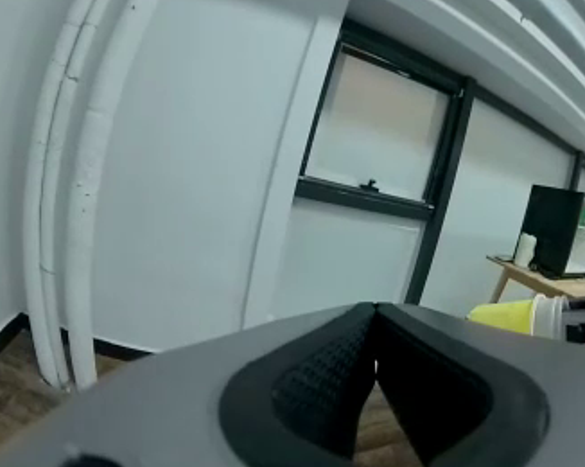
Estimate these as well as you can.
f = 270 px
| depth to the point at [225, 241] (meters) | 1.074 |
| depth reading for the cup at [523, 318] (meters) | 0.203 |
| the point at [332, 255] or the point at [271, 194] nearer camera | point at [271, 194] |
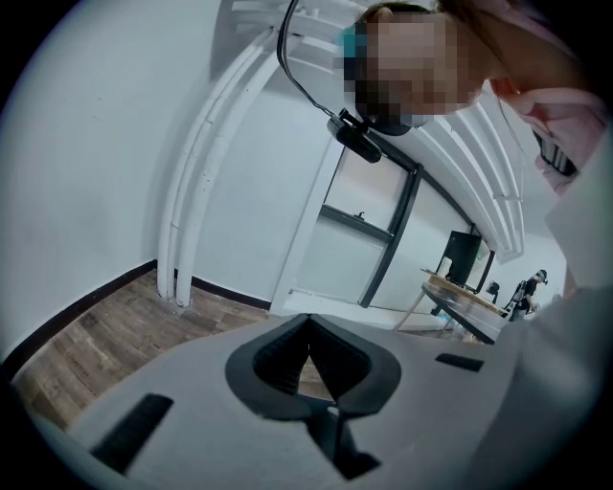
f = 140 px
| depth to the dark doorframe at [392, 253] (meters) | 1.380 |
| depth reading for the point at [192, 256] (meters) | 0.705 |
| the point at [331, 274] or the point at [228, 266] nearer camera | point at [228, 266] |
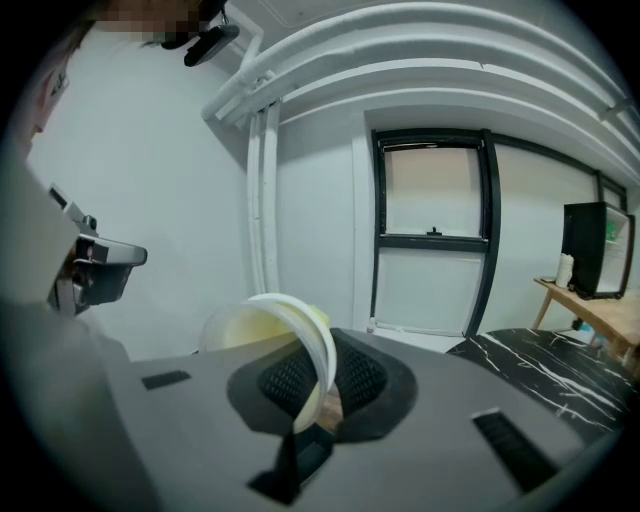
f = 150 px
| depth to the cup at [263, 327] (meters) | 0.105 |
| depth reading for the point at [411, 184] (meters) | 1.012 |
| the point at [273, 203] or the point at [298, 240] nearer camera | point at [273, 203] |
